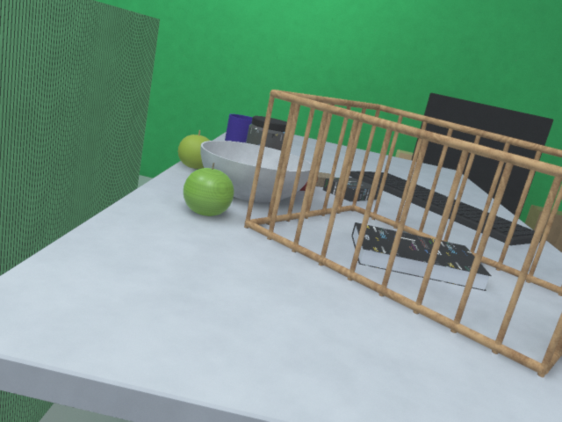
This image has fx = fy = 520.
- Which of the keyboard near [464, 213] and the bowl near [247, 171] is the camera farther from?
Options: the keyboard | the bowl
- the keyboard
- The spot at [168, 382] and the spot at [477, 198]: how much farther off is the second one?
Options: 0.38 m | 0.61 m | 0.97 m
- 0.97 m
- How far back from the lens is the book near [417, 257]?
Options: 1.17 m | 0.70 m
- 0.70 m
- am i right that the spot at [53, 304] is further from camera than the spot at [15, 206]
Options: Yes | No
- No
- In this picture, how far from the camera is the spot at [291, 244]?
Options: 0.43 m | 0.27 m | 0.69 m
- 0.69 m
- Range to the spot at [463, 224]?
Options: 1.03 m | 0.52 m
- 1.03 m
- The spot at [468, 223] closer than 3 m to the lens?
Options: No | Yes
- Yes
